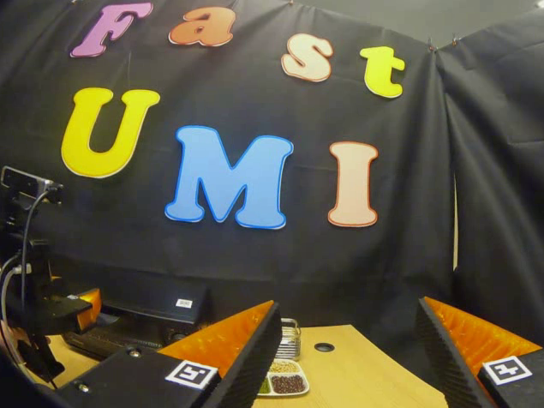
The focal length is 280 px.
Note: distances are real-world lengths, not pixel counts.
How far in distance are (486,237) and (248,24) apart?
121.5cm

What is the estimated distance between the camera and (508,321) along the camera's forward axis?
1.805ft

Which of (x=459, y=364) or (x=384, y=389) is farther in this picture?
(x=384, y=389)

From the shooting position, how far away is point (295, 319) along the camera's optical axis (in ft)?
2.438

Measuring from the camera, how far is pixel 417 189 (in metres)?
0.827

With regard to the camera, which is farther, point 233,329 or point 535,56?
point 535,56

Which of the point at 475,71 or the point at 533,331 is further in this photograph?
the point at 475,71

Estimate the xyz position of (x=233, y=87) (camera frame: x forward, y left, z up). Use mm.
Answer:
(787, 140, 405)

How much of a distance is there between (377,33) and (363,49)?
0.616 feet

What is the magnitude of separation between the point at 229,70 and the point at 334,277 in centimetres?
80.2

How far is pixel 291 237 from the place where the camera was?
30.11 inches

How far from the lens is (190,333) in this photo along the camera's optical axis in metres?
0.418

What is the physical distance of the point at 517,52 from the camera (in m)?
0.577

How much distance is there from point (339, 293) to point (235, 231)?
36.7cm

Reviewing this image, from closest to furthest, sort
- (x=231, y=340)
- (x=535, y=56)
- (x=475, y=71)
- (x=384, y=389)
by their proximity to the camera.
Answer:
(x=231, y=340) < (x=384, y=389) < (x=535, y=56) < (x=475, y=71)

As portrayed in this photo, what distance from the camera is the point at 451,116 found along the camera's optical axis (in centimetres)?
87.0

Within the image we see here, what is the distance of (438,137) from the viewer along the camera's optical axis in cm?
86.4

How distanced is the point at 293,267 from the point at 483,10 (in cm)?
177.3

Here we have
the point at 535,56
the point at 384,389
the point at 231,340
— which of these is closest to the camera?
the point at 231,340

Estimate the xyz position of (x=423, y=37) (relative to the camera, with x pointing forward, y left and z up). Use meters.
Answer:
(1.060, -0.755, 1.042)

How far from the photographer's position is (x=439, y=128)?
0.872 meters

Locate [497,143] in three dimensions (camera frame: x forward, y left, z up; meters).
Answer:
(0.693, -0.768, 0.238)

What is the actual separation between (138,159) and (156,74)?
1.059 feet
